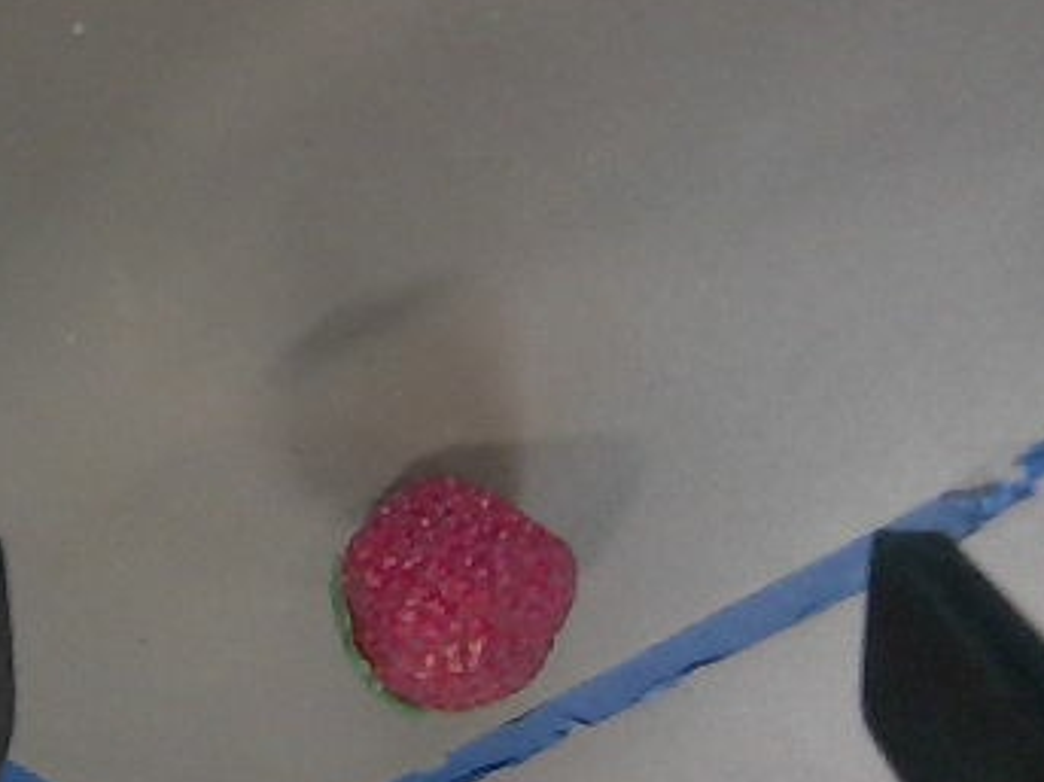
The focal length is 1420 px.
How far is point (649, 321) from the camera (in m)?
0.19
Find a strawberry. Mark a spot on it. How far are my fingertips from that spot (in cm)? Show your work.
Where the fingertips would meet: at (430, 567), depth ≈ 15.9 cm
Strawberry: at (458, 582), depth ≈ 18.7 cm
Forward = object depth − fingertip depth = 18.7 − 15.9 = 2.8 cm
Right of the fingertips ≈ 0.6 cm
Down from the fingertips ≈ 0.9 cm
Straight-line distance = √(forward² + right² + down²) = √(2.8² + 0.6² + 0.9²) = 3.0 cm
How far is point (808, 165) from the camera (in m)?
0.17
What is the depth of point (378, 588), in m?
0.19
